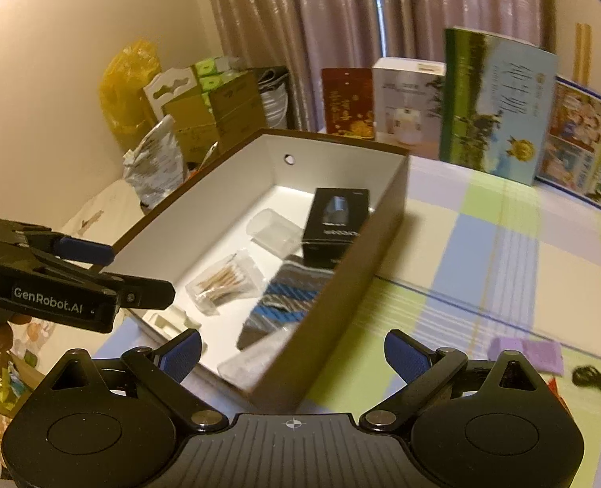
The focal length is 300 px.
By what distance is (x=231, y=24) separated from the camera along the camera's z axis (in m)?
1.400

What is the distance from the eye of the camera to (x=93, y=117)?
1.120 meters

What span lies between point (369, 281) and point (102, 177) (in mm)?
1541

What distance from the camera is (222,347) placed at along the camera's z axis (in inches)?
12.24

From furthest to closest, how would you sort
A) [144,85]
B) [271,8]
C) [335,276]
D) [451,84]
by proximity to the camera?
[271,8], [144,85], [451,84], [335,276]

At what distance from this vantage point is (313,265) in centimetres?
35.6

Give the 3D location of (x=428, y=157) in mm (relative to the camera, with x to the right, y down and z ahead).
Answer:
(252, -173, 530)

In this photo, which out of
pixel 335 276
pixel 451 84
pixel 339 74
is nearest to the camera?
pixel 335 276

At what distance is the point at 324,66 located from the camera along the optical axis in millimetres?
1361

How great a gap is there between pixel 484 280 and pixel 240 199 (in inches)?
14.73

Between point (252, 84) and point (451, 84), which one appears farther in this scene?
point (252, 84)

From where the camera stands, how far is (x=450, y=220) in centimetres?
40.6

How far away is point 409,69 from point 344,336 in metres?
0.450

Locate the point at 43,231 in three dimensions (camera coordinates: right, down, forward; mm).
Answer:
(-186, -13, 155)

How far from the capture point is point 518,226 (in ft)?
1.227

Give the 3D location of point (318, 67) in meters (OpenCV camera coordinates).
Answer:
(0.100, -0.942, 1.373)

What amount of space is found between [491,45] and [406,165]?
279 mm

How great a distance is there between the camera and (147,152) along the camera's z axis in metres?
0.951

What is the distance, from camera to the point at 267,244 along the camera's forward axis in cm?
40.3

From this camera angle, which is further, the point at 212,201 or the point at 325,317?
the point at 212,201

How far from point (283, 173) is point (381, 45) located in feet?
3.664

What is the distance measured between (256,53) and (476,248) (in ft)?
5.624

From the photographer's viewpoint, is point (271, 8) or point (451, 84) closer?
point (451, 84)
